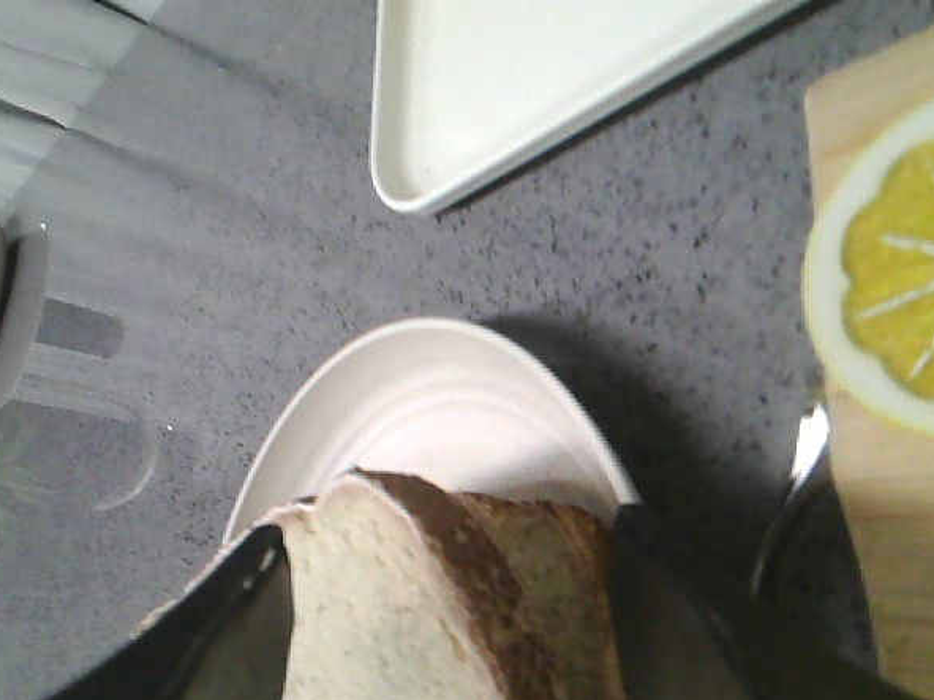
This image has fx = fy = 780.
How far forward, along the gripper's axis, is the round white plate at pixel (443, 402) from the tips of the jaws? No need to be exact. 0.10m ahead.
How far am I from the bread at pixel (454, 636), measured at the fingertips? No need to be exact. The gap is 0.03m.
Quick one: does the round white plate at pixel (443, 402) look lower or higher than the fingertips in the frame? In the frame, the round white plate at pixel (443, 402) appears higher than the fingertips.
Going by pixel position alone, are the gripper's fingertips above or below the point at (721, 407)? In the image, the gripper's fingertips are below the point at (721, 407).
